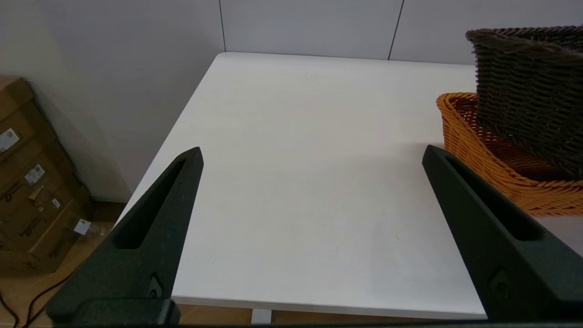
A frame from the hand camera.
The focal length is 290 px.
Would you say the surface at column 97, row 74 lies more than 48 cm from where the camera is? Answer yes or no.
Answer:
Yes
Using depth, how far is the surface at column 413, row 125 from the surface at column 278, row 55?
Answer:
Around 36.3 cm, point to point.
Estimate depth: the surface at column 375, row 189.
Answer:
The surface at column 375, row 189 sits about 38.7 cm away.
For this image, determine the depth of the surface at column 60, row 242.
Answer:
I'd estimate 102.7 cm.
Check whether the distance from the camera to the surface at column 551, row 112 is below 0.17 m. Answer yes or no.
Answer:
No
